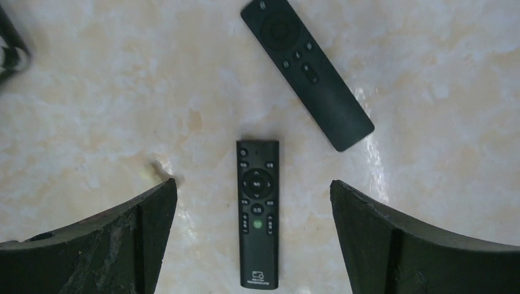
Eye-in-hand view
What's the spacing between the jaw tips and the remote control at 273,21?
approx 5.8 in

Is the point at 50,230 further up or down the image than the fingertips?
down

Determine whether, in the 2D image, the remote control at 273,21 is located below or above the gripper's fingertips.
above

